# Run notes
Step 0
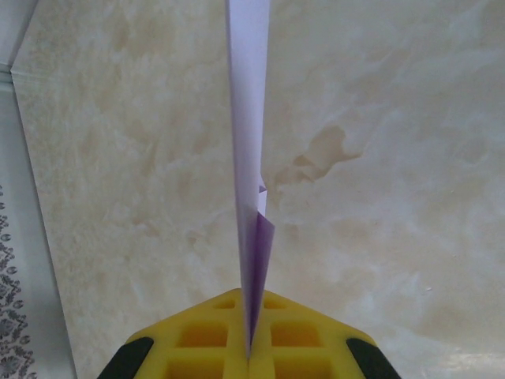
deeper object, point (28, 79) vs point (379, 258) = Point (28, 79).
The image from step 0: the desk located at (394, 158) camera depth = 7 in.
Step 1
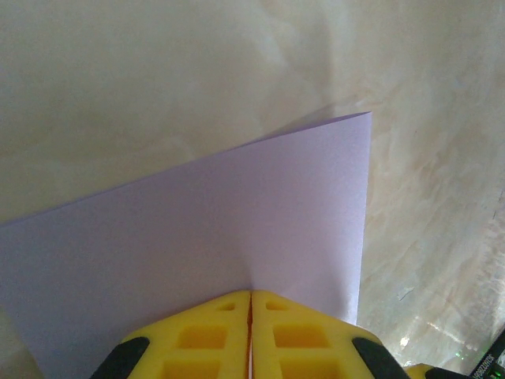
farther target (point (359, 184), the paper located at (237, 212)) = Point (359, 184).
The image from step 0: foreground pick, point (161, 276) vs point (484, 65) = Point (484, 65).
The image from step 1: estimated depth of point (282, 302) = 3 in.
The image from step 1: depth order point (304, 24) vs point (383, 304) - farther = Point (383, 304).
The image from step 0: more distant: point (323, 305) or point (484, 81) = Point (323, 305).
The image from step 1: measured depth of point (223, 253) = 3 in.
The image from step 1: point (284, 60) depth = 3 in.
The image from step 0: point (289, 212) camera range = 9 in.
